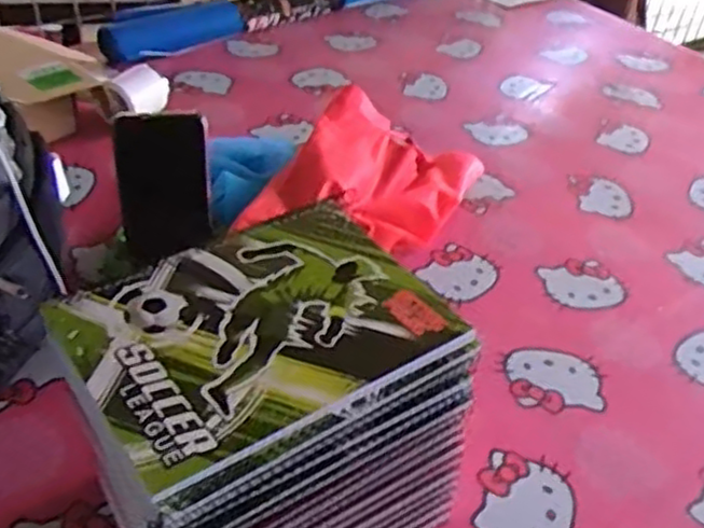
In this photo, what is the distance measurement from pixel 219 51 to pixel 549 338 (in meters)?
0.681

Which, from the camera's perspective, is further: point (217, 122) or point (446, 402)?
point (217, 122)

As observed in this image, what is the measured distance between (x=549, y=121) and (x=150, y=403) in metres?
0.784

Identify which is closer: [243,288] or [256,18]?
[243,288]

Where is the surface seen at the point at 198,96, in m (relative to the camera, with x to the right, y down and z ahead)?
(-0.203, -0.222, 1.013)

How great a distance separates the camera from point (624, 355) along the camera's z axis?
2.254 ft

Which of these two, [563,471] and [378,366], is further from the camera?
[563,471]

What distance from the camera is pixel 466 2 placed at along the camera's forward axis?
1359 mm

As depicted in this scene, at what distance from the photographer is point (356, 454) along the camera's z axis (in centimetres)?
42.2

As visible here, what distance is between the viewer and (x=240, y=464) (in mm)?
366

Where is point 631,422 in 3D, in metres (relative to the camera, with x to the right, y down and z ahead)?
(0.229, 0.131, 0.626)

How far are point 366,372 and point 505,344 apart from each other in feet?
0.986

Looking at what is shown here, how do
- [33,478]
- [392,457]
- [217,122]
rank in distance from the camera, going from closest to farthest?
[392,457], [33,478], [217,122]

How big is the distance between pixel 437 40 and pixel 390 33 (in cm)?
7.4

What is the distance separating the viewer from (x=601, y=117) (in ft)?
3.442

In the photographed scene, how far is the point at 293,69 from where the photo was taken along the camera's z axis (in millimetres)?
1118

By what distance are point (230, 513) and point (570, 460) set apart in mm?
316

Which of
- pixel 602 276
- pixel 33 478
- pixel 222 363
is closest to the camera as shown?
pixel 222 363

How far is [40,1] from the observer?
1125mm

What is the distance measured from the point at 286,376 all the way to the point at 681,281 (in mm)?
526

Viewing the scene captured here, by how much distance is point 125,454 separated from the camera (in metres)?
0.359

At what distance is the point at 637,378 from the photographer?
2.185 ft

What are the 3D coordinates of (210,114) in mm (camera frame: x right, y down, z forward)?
(-182, -192, 983)
